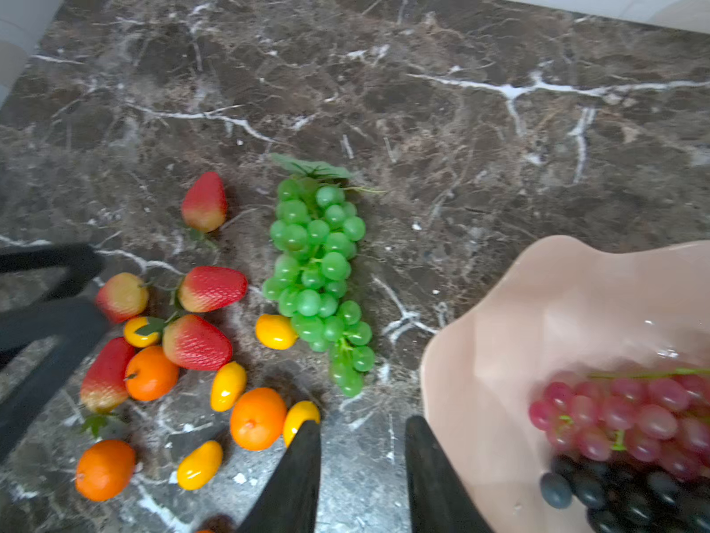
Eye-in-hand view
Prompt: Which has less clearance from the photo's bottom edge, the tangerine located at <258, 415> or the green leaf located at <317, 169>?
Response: The tangerine.

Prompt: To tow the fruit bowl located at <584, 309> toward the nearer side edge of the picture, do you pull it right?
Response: Yes.

